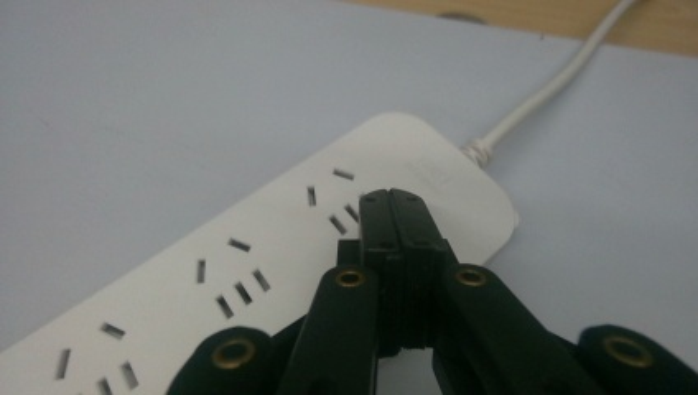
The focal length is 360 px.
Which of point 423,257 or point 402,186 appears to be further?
point 402,186

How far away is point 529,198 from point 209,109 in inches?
6.50

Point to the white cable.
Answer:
[552, 88]

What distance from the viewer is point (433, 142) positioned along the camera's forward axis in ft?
0.457

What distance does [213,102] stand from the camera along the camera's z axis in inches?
7.58

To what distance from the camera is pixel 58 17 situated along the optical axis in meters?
0.234

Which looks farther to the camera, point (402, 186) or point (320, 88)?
point (320, 88)

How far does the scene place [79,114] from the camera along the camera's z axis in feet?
0.627

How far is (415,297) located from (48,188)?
18.3 centimetres

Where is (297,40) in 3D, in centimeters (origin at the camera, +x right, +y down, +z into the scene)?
(-3.1, -9.5, 21.7)

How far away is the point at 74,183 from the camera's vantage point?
169 millimetres

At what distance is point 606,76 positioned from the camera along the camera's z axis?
19.8 cm

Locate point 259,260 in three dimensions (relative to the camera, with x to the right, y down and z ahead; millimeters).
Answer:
(-29, 21, 117)

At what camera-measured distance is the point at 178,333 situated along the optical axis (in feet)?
0.346

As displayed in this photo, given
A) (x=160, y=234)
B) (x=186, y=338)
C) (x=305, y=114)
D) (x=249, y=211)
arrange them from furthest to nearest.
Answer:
(x=305, y=114) → (x=160, y=234) → (x=249, y=211) → (x=186, y=338)

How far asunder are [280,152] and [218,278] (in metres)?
0.078

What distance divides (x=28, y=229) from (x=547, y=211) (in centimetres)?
23.0

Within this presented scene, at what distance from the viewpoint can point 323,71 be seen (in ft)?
0.666
